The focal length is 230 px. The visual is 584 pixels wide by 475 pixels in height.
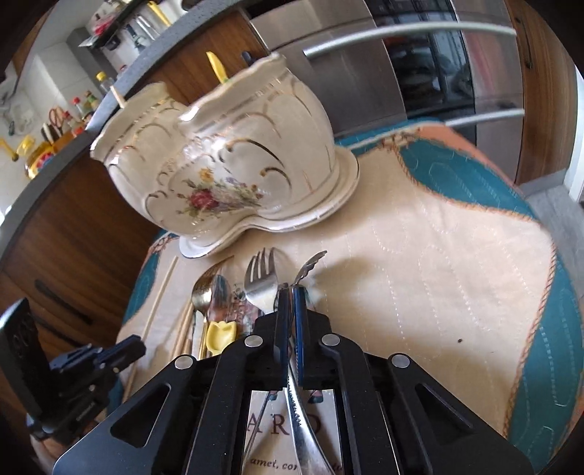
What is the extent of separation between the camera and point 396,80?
313 mm

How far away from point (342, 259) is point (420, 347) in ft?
0.238

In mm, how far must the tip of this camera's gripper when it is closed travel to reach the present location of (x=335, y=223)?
65

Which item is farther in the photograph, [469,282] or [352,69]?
[352,69]

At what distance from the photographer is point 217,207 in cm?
15.8

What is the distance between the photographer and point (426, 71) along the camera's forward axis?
851 mm

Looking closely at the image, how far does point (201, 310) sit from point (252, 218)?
0.271 feet

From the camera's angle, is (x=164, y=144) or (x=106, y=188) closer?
(x=164, y=144)

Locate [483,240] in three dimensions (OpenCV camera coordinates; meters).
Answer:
(0.112, 0.000, 0.096)

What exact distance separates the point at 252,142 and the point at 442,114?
1.611 feet

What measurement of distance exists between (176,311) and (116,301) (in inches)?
13.84

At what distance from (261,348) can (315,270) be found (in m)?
0.077

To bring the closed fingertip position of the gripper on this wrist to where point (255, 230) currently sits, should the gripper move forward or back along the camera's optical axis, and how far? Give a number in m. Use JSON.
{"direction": "forward", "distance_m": 0.069}

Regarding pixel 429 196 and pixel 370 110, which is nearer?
pixel 429 196

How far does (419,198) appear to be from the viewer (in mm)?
136

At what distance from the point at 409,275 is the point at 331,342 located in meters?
0.064

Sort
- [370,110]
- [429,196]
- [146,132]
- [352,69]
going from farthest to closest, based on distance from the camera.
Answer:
1. [370,110]
2. [352,69]
3. [429,196]
4. [146,132]

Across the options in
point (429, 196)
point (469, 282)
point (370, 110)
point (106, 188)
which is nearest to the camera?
point (469, 282)

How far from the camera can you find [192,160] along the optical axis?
125mm

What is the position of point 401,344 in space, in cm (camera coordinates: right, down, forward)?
(5.3, 5.0, 9.3)

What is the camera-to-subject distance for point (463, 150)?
14.0cm

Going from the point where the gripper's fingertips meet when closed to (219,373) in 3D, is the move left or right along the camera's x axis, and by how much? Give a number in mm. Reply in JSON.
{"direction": "left", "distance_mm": 25}

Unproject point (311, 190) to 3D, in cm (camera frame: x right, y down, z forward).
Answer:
(1.2, -3.2, 14.0)

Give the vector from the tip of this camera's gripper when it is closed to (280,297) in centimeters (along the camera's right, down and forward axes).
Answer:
(-0.7, -0.8, -1.7)

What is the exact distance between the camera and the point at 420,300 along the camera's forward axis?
101 mm

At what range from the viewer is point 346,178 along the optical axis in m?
0.151

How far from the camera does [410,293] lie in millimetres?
106
